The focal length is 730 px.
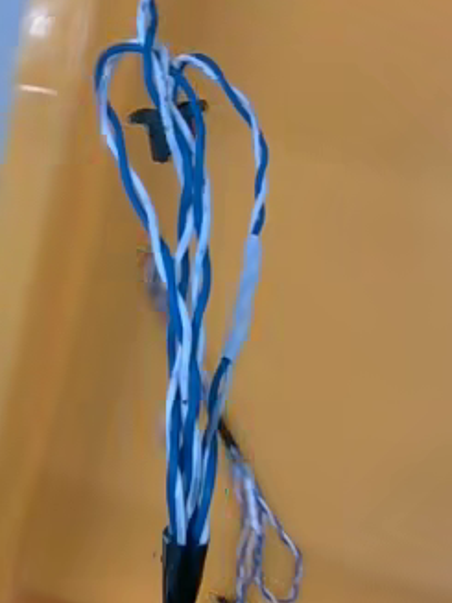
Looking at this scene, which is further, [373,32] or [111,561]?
[111,561]

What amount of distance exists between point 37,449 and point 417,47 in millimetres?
200

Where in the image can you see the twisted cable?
[187,246]

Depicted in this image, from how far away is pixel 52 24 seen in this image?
18.6 cm

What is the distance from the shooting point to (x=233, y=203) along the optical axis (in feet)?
0.848

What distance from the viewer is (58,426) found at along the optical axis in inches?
10.89

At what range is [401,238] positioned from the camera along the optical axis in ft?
0.856

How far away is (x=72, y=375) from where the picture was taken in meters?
0.272

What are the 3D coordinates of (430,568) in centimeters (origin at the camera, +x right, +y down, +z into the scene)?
(7.8, 10.3, 28.8)

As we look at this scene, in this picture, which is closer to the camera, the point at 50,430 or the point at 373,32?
the point at 373,32

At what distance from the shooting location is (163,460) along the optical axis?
0.279m

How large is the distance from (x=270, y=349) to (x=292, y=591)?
0.098 meters

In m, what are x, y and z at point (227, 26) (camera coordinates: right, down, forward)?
(0.001, -0.094, 0.246)

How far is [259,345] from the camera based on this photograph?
0.882 ft

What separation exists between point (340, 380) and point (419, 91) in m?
0.106

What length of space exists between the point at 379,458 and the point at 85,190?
0.479 feet

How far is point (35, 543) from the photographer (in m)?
0.287

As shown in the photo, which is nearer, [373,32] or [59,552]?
[373,32]
